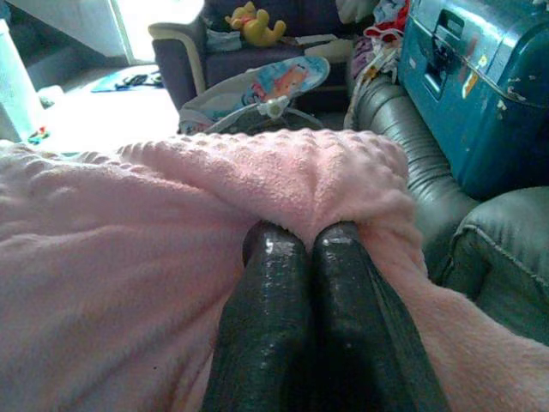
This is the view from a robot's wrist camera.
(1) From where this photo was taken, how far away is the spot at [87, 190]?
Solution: About 0.115 m from the camera.
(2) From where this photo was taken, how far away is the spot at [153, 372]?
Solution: About 0.081 m from the camera.
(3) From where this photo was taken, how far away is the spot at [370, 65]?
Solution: About 1.063 m from the camera.
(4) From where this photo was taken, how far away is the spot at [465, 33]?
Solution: About 0.578 m from the camera.
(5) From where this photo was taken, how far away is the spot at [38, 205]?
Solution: About 0.116 m from the camera.
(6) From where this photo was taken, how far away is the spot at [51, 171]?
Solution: About 0.125 m from the camera.
